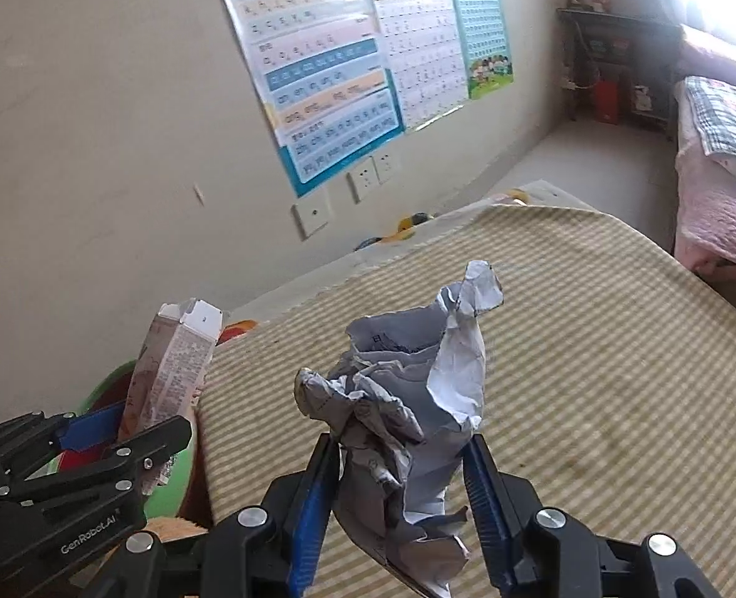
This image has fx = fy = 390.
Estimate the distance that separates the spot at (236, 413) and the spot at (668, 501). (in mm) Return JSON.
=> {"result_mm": 376}
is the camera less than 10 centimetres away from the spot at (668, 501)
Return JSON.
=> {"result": false}
